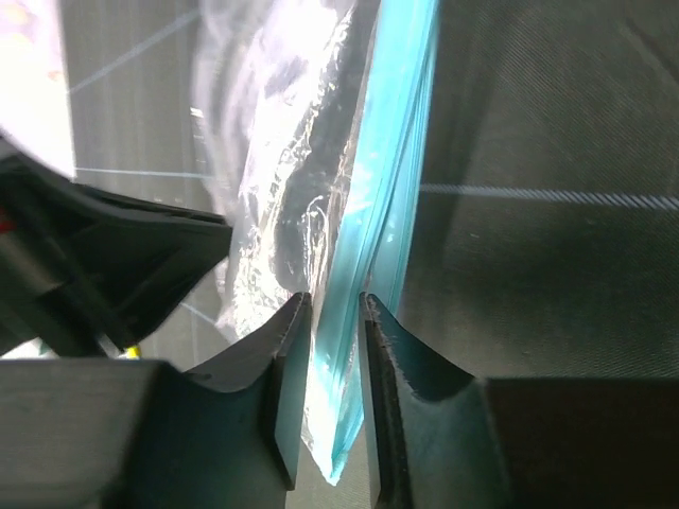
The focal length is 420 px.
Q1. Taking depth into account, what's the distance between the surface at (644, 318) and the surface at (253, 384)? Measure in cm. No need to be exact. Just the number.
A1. 10

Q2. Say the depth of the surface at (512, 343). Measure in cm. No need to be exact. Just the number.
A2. 14

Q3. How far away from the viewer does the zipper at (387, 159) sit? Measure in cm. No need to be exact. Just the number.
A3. 14

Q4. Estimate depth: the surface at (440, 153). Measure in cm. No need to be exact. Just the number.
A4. 15

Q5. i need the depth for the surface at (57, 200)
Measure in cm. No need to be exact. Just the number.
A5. 15

